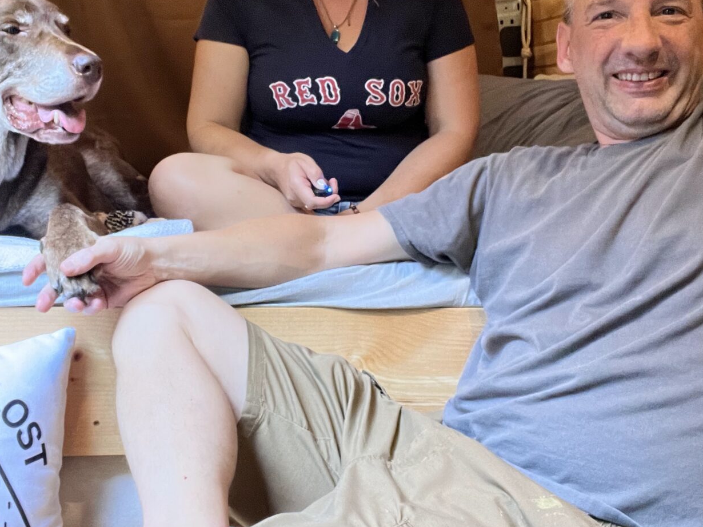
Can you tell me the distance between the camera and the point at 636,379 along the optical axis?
4.08 feet

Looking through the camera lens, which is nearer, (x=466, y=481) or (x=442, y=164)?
(x=466, y=481)

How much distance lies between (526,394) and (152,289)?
0.60 metres

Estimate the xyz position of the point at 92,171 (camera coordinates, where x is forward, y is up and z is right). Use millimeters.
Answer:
(2207, 240, -676)

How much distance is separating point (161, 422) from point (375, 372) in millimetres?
520

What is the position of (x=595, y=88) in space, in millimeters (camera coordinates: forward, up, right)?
(1467, 295, 404)

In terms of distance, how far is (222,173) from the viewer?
5.79 ft

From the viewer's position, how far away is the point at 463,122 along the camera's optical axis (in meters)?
2.05

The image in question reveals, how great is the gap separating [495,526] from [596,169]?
1.94 ft

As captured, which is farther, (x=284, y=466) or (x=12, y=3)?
(x=12, y=3)

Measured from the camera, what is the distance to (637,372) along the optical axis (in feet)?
4.08

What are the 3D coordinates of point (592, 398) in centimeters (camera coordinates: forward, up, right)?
(126, -18, 33)

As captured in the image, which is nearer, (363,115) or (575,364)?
(575,364)

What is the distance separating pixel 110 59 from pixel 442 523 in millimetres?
2636

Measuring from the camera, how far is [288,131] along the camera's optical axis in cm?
203

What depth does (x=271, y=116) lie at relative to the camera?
201cm

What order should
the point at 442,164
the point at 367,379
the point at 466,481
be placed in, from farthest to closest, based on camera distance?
the point at 442,164
the point at 367,379
the point at 466,481

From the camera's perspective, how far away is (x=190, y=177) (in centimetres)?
178

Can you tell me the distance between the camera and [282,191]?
1.76m

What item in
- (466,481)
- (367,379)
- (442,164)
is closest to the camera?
(466,481)

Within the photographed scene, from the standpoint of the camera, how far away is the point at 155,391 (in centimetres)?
124

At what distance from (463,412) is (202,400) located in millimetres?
425

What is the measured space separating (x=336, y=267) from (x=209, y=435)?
0.48 meters
